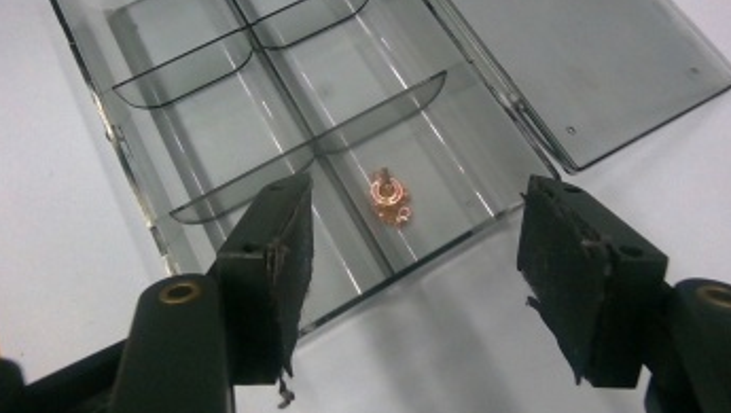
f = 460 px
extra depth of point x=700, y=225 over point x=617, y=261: 5 in
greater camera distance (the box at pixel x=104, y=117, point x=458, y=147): point x=458, y=147
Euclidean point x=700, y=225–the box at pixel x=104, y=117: 9 in
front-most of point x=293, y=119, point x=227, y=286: point x=227, y=286
